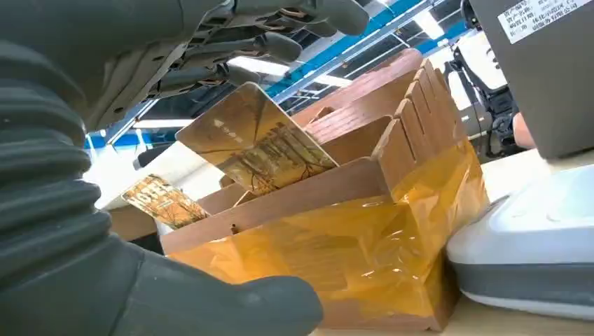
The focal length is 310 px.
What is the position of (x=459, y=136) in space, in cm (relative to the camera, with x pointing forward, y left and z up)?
(20.0, -10.8, 2.3)

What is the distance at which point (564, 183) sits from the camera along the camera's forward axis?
12.2 cm

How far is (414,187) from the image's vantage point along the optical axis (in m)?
0.124

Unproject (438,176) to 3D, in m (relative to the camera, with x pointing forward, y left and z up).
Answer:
(0.148, -0.070, -0.003)

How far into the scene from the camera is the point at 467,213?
0.164 metres

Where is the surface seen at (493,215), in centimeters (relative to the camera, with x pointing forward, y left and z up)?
(12.1, -7.9, -1.8)

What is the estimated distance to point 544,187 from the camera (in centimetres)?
12.7

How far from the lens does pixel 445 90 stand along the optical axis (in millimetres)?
206

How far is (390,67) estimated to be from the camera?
243mm

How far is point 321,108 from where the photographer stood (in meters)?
0.280

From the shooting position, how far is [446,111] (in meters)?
0.191

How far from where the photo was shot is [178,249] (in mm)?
221
